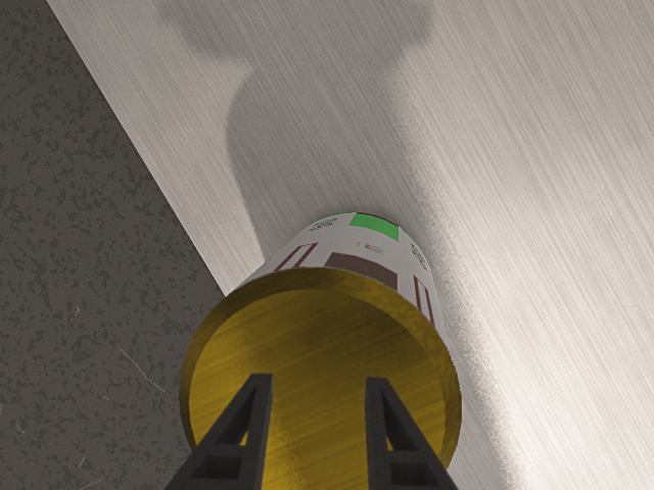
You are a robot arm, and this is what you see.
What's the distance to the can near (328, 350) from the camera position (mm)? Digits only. 129
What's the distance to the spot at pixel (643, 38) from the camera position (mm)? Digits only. 223
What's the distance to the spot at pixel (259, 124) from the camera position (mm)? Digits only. 245
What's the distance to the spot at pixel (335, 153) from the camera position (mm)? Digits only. 243
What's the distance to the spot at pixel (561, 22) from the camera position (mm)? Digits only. 225
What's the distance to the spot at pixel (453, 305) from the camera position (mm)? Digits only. 248
